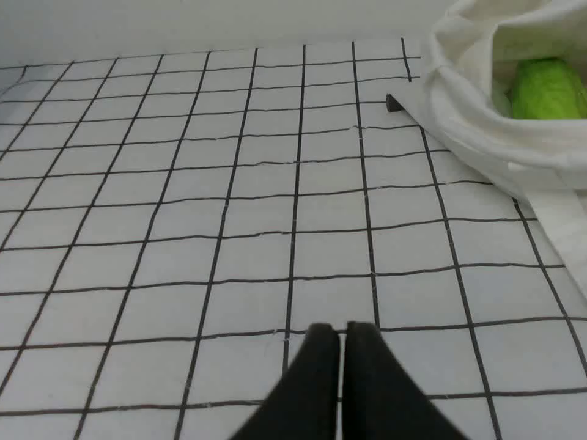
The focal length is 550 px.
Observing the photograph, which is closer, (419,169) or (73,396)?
(73,396)

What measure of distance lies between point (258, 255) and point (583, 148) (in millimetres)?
193

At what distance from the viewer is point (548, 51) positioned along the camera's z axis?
376 mm

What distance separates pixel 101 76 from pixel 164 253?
297 mm

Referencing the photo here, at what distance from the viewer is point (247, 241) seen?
35.5 cm

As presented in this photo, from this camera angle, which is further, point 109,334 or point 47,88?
point 47,88

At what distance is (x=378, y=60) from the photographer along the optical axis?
1.741ft

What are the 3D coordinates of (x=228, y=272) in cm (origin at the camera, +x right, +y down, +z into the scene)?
(-3.9, 3.2, 33.5)

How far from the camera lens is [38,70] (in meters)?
0.60

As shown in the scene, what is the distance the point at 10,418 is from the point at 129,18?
43.0 centimetres

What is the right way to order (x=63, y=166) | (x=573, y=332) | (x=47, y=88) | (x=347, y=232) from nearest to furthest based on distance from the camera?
1. (x=573, y=332)
2. (x=347, y=232)
3. (x=63, y=166)
4. (x=47, y=88)

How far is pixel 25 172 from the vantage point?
1.483ft

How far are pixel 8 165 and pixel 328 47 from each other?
12.36 inches

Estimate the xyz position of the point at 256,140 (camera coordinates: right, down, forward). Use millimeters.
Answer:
(-30, -64, 447)

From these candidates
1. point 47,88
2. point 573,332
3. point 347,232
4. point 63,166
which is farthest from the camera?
point 47,88

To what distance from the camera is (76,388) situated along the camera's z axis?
286 mm

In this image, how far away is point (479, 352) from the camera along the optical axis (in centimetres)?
26.8

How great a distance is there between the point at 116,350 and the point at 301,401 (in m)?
0.24

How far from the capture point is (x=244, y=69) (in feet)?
1.80

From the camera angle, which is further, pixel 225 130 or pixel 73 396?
pixel 225 130

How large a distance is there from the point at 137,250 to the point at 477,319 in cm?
21.3

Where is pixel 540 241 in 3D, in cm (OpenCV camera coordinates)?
(14.6, 1.2, 31.9)

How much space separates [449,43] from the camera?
371 millimetres
